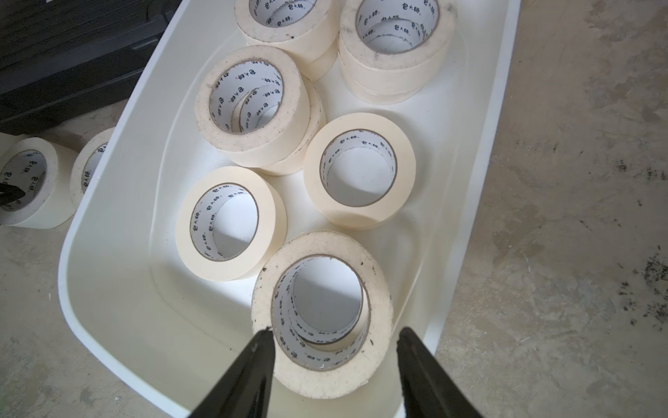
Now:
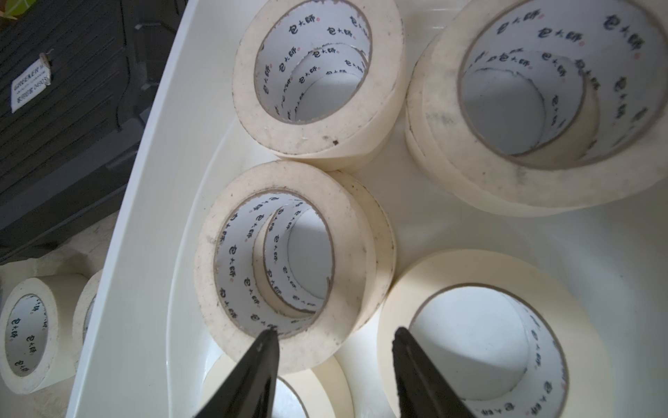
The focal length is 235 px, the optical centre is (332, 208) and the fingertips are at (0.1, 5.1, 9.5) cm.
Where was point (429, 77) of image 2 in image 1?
[344, 11]
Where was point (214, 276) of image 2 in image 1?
[208, 105]
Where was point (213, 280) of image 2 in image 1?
[208, 107]
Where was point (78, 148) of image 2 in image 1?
[110, 31]
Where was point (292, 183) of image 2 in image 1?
[265, 55]
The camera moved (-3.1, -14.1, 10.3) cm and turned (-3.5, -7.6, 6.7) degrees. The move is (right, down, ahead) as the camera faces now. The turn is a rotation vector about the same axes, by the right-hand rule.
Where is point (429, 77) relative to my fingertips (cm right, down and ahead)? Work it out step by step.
Match in image 1: (344, 11)
Lens distortion: small, but non-square pixels can throw off triangulation
Estimated depth: about 12.4 cm
Right of the camera: about 5.1 cm
Down from the camera: about -6.5 cm
Offset = (right, down, depth) - fingertips = (5.1, -6.5, 12.4) - (0.1, 5.1, 9.5) = (5.0, -11.6, 2.9) cm
Between the fingers? no
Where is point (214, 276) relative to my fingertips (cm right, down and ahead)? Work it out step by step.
Match in image 1: (208, 105)
Lens distortion: small, but non-square pixels can throw off triangulation
Estimated depth: about 14.8 cm
Right of the camera: about -7.5 cm
Down from the camera: about 4.0 cm
Offset = (right, down, depth) - fingertips = (-7.5, 4.0, 14.8) - (0.1, 5.1, 9.5) = (-7.6, -1.1, 5.3) cm
Between the fingers? no
